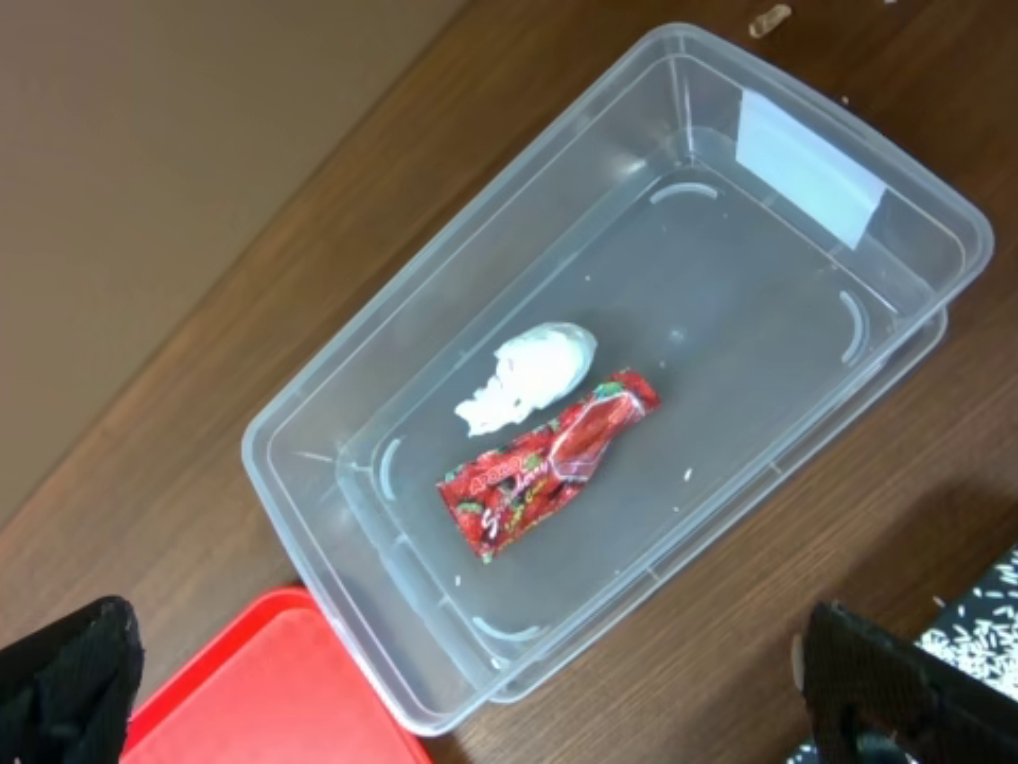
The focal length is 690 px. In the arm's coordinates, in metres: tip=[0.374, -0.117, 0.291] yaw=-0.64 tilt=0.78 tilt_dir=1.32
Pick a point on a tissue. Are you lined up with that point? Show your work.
Tissue: at (529, 376)
Where the gripper would land if lowered vertically: (670, 593)
Error right in the picture ≈ -0.066 m
Error up in the picture ≈ 0.118 m
Picture right, in the arm's axes = (cos(yaw), sin(yaw)) = (cos(-0.64), sin(-0.64)) = (0.802, -0.597)
Picture up, in the arm's axes = (-sin(yaw), cos(yaw)) = (0.597, 0.802)
Move = error right · picture right + error up · picture up = -0.066 · (0.802, -0.597) + 0.118 · (0.597, 0.802) = (0.018, 0.134) m
Goal = tip + move = (0.374, -0.117) + (0.018, 0.134) = (0.392, 0.017) m
Distance to move = √(0.018² + 0.134²) = 0.135 m
Lined up (within 0.02 m)? 0.135 ≥ 0.02, so no
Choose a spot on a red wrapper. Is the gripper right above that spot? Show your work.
Red wrapper: at (550, 461)
Where the gripper would land if lowered vertically: (670, 593)
Error right in the picture ≈ -0.059 m
Error up in the picture ≈ 0.071 m
Picture right, in the arm's axes = (cos(yaw), sin(yaw)) = (cos(-0.64), sin(-0.64)) = (0.802, -0.597)
Picture up, in the arm's axes = (-sin(yaw), cos(yaw)) = (0.597, 0.802)
Move = error right · picture right + error up · picture up = -0.059 · (0.802, -0.597) + 0.071 · (0.597, 0.802) = (-0.005, 0.092) m
Goal = tip + move = (0.374, -0.117) + (-0.005, 0.092) = (0.369, -0.025) m
Distance to move = √((-0.005)² + 0.092²) = 0.092 m
Lined up (within 0.02 m)? 0.092 ≥ 0.02, so no
